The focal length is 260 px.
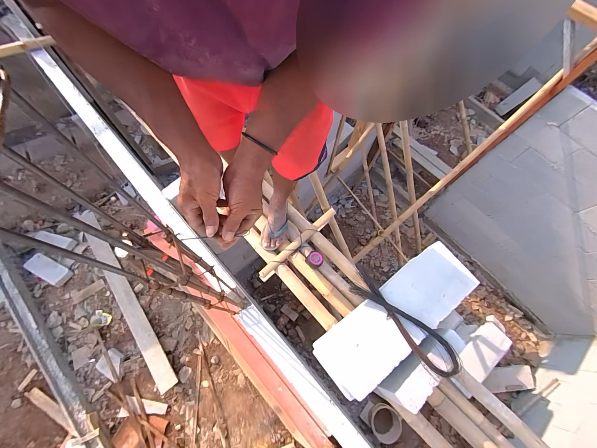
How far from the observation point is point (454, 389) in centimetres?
109.2

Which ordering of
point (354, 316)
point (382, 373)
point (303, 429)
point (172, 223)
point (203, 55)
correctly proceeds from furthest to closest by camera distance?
point (303, 429) → point (172, 223) → point (354, 316) → point (382, 373) → point (203, 55)

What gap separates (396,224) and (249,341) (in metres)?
1.63

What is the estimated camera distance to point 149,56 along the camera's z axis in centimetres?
32.7

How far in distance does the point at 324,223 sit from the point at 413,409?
0.78 m

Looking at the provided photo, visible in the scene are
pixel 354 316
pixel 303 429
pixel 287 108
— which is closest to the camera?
pixel 287 108

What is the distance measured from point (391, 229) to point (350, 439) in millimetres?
1798

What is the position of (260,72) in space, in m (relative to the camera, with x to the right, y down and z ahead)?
(-0.056, -0.220, 0.380)

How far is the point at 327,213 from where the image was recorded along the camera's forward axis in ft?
4.21

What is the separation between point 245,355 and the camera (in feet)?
6.32

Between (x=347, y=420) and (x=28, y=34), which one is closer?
(x=347, y=420)

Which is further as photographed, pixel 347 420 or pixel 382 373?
pixel 347 420

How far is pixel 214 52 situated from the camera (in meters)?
0.32

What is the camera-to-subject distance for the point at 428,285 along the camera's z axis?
0.96 meters

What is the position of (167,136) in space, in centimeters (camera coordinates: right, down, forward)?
(-18.9, -12.6, 37.4)

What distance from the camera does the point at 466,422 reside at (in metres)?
1.04

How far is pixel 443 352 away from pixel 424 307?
0.491ft

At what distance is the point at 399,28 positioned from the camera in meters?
0.35

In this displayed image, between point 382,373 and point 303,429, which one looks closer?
point 382,373

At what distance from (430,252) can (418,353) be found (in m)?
0.38

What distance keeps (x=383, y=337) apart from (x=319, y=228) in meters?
0.57

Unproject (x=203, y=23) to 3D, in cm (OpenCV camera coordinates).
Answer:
(-9.7, -20.4, 26.5)

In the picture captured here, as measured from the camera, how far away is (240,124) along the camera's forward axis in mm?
895
